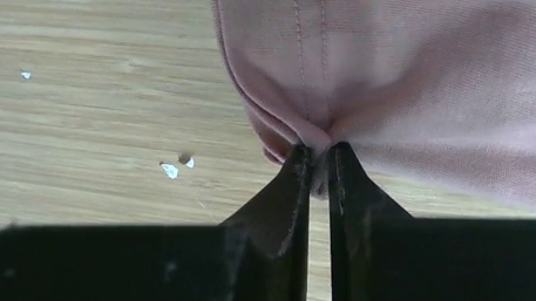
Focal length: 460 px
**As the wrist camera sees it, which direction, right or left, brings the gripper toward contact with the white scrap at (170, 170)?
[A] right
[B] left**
B

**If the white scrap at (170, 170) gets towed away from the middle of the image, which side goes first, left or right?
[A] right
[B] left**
B

